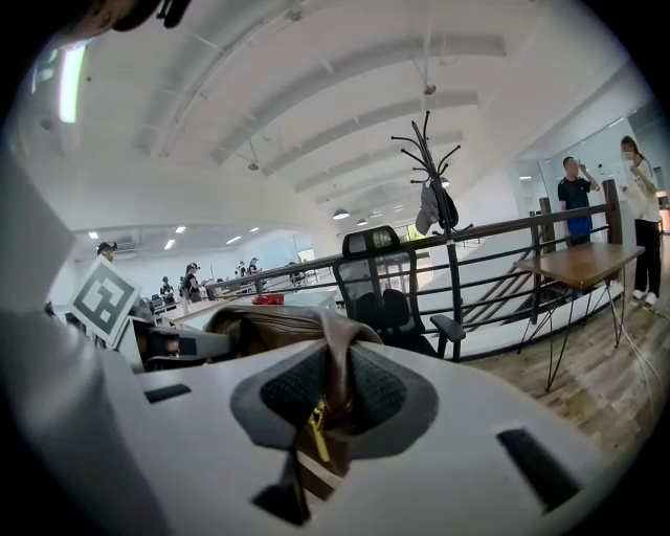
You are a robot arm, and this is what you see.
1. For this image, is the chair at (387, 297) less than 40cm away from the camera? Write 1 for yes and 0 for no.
0
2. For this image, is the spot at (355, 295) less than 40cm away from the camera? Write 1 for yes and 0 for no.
0
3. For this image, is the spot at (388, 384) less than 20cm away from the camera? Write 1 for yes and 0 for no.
1
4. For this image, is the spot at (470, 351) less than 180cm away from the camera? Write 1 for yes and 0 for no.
1
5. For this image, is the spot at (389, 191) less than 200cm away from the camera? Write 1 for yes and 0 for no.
0
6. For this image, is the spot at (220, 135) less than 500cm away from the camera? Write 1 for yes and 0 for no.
1
